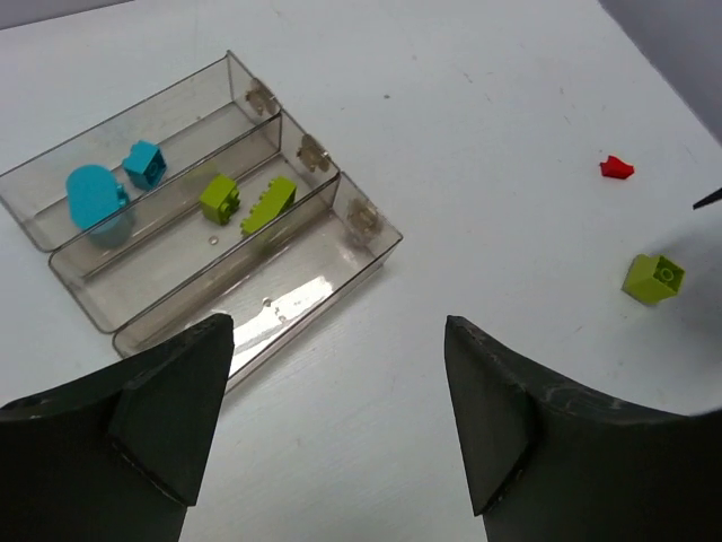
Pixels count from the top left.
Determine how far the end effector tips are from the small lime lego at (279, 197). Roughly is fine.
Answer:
around 27 cm
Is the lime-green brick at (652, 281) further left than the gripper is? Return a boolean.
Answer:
false
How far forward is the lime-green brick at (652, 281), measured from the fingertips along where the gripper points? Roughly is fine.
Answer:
around 19 cm
